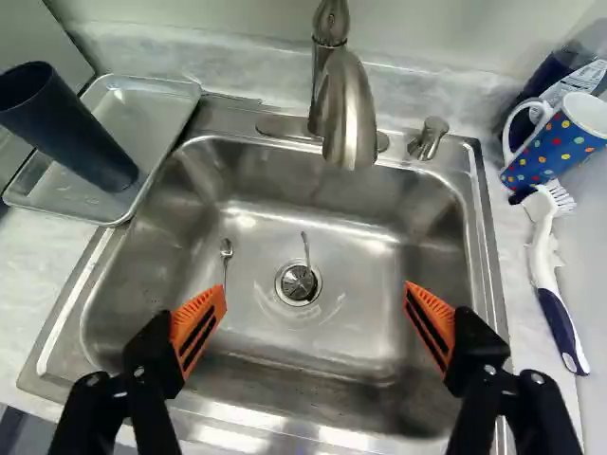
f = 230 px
To shift a digital zoom from framing the round drain at <298, 286> to framing the tall dark cup at <64, 133>, which horizontal direction must the view pan in the image, left or right?
Answer: left
If a hook dragged the tall dark cup at <64, 133> horizontally until it lined up with the picture's centre, would it move right or left?
Answer: right
